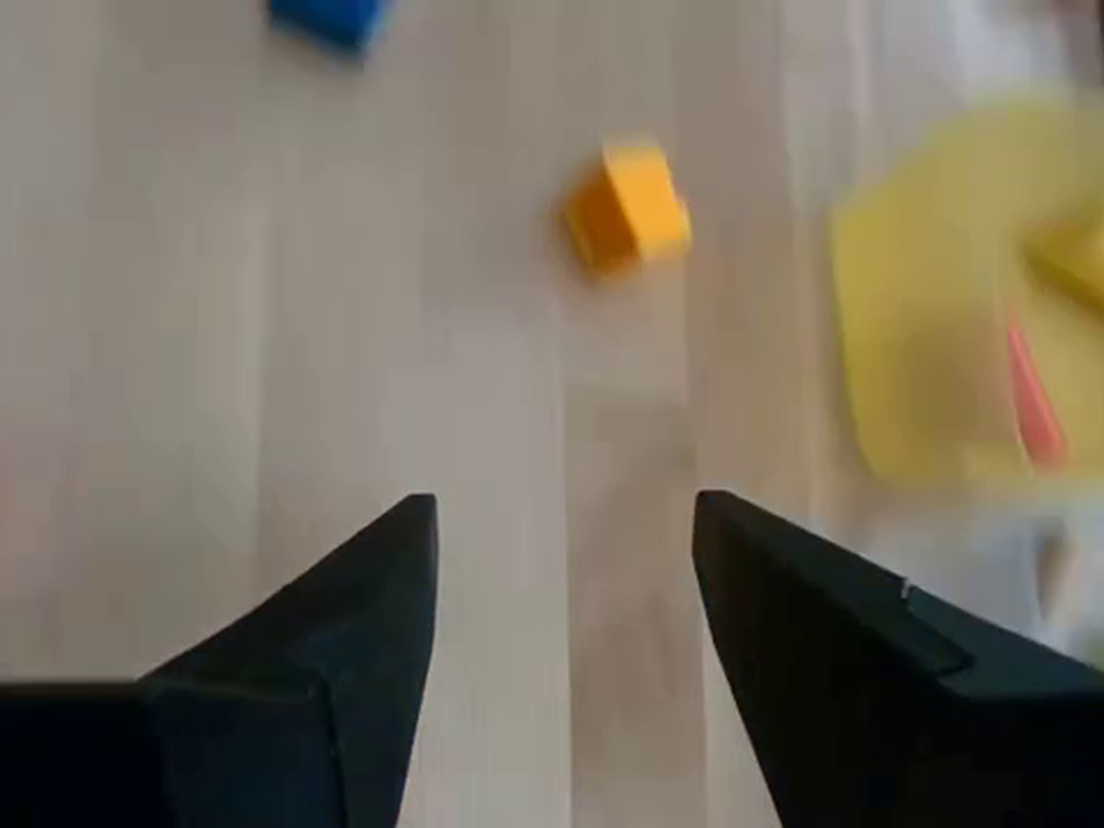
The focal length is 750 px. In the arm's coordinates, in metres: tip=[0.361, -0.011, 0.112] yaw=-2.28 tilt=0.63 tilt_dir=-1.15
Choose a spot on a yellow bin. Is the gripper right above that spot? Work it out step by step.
Yellow bin: pixel (1031, 157)
Where the gripper would land: (409, 554)
Gap right in the picture ≈ 0.226 m
Gap up in the picture ≈ 0.147 m
Picture right, in the arm's axes = (cos(yaw), sin(yaw)) = (cos(-2.28), sin(-2.28)) = (-0.651, -0.759)
Picture up, in the arm's axes = (-sin(yaw), cos(yaw)) = (0.759, -0.651)
Move = gap right * picture right + gap up * picture up = 0.226 * (-0.651, -0.759) + 0.147 * (0.759, -0.651) = (-0.036, -0.267) m
New position = tip + move = (0.361, -0.011) + (-0.036, -0.267) = (0.325, -0.278) m
Distance to move = sqrt((-0.036)^2 + (-0.267)^2) = 0.269 m
Lined up (within 0.02 m)? 0.269 >= 0.02, so no
